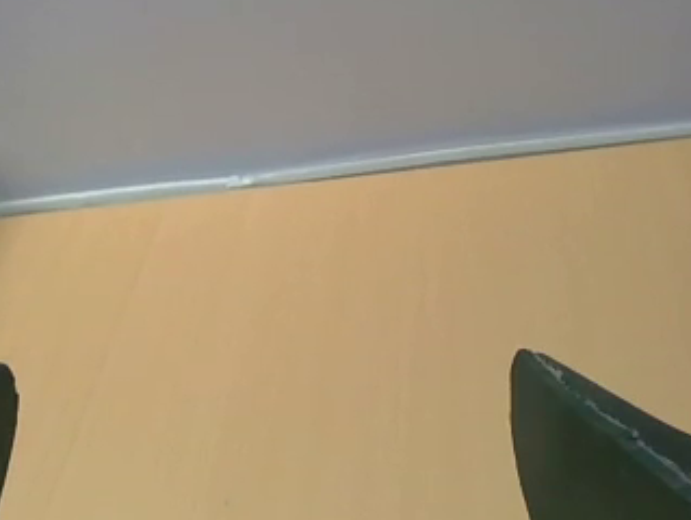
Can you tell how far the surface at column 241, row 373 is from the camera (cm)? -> Looks like 66.5 centimeters.
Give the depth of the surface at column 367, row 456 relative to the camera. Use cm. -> Roughly 58.2 centimeters from the viewpoint.
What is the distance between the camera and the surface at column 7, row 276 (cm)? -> Its depth is about 82.9 centimeters.
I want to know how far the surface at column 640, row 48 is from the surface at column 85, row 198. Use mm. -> Just about 574 millimeters.
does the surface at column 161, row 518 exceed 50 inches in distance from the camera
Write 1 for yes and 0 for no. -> 0
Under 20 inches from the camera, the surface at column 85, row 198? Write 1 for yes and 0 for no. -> 0
